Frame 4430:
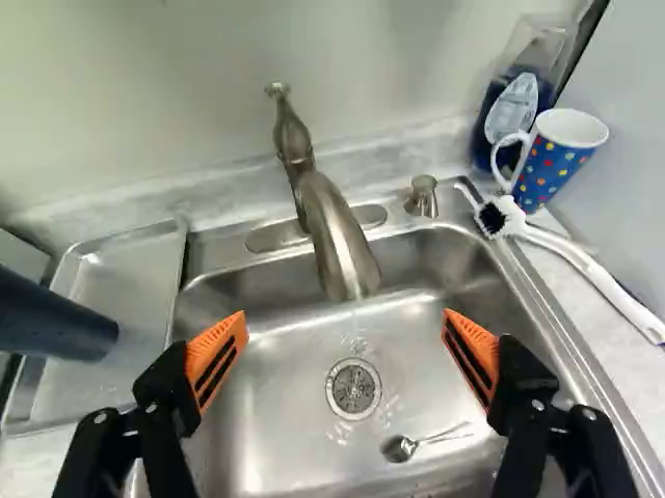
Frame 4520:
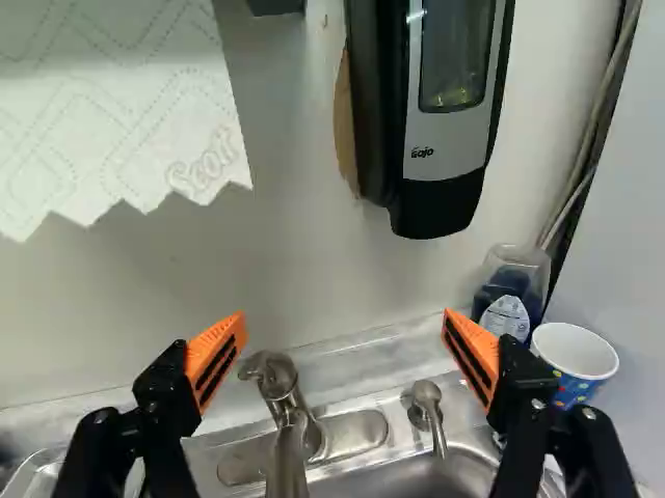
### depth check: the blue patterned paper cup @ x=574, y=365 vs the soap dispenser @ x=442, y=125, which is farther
The blue patterned paper cup.

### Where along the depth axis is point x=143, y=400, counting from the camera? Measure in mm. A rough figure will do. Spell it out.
One hundred one millimetres.

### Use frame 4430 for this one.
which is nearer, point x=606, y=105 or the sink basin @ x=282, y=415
Point x=606, y=105.

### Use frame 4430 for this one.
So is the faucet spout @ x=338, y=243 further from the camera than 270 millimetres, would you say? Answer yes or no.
No.

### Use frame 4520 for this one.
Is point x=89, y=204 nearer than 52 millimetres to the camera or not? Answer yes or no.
No.

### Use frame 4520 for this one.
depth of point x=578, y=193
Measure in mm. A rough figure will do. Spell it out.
Three hundred fifty-three millimetres.

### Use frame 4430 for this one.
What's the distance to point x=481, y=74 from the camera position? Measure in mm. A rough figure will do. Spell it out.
Four hundred two millimetres.

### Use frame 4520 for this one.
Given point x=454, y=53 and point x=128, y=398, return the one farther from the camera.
Point x=128, y=398.

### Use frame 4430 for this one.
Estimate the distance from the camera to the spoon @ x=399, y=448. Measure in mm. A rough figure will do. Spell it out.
Four hundred forty-three millimetres.

